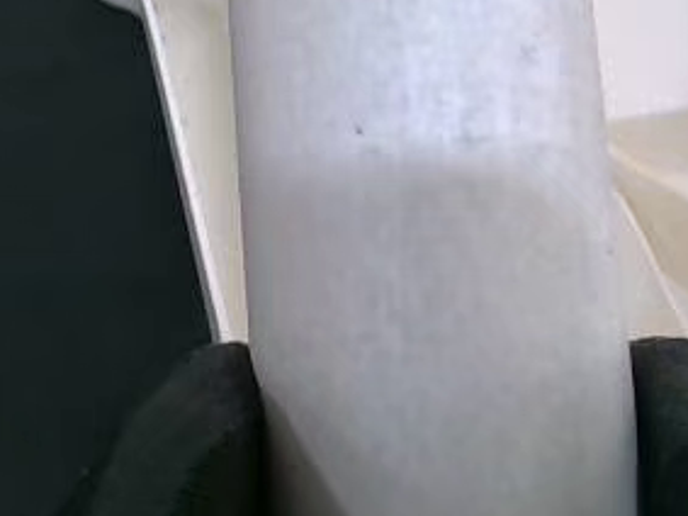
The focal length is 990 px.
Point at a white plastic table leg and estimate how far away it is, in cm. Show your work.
Position in the image: (426, 198)
Opposite edges: (249, 282), (618, 258)
Span in the image = √((618 - 249)² + (282 - 258)²) = 370 px
Physical span ≈ 3.4 cm
Depth = focal length · physical span / span in the image = 990 · 3.4 / 370 = 9.1 cm
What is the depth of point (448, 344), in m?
0.082
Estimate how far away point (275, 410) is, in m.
0.087
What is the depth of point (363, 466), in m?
0.082
